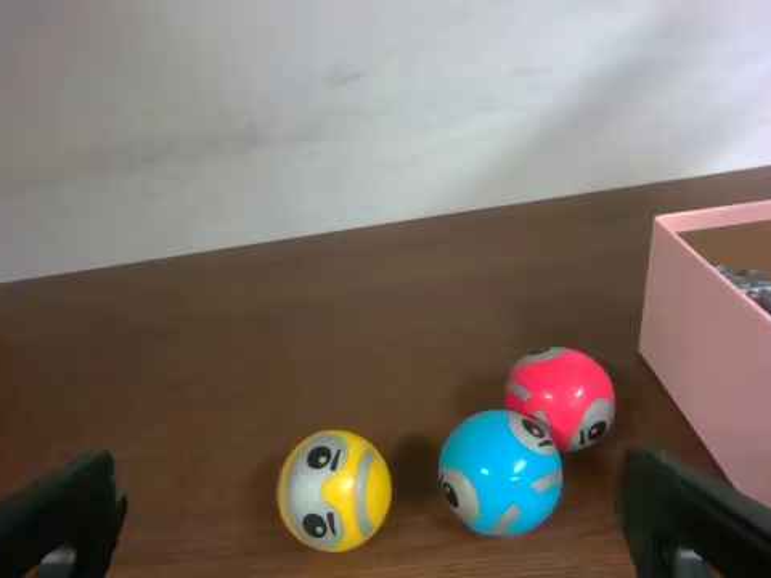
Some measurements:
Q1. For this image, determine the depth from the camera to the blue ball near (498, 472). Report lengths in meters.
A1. 0.233 meters

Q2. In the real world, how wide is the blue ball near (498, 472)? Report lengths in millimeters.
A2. 56 millimeters

